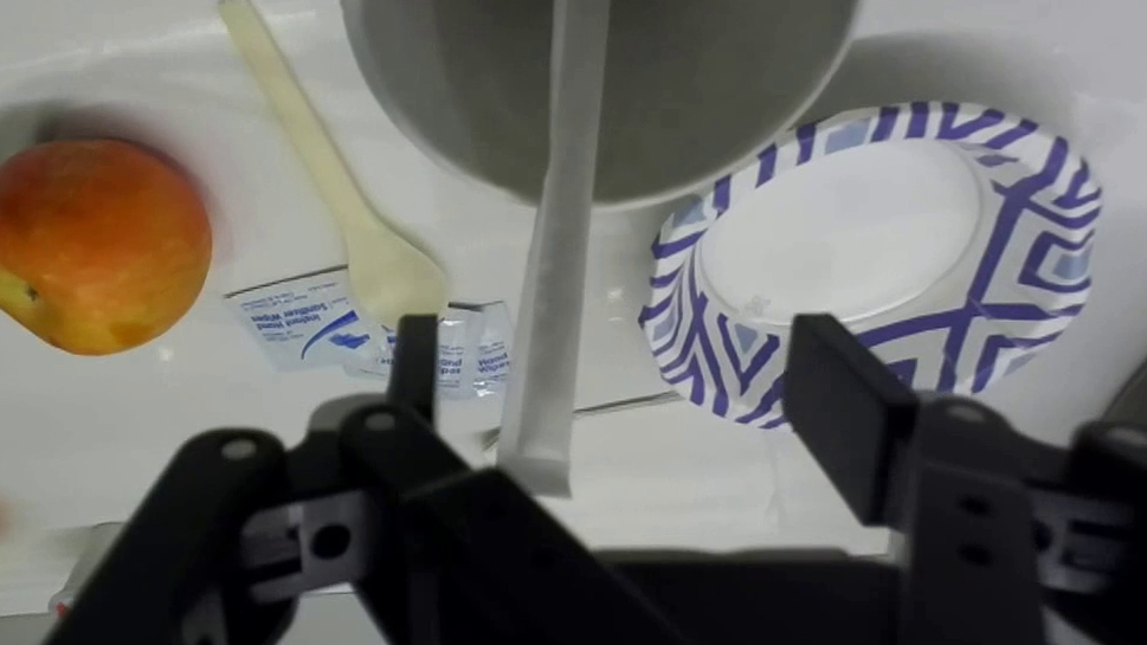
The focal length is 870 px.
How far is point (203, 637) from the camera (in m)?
0.086
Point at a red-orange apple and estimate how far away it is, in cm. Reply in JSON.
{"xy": [87, 217], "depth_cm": 26.8}
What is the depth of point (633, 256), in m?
0.327
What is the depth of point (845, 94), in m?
0.274
